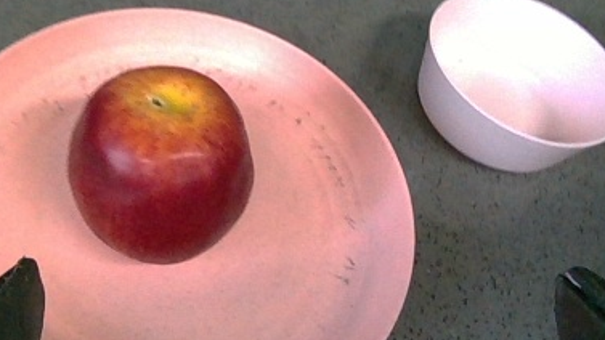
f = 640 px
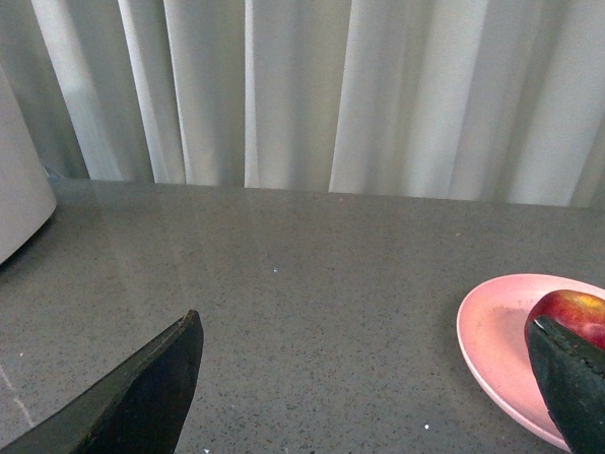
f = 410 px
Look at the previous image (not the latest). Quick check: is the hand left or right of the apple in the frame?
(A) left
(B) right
(B)
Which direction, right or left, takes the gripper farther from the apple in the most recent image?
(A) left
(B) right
(A)
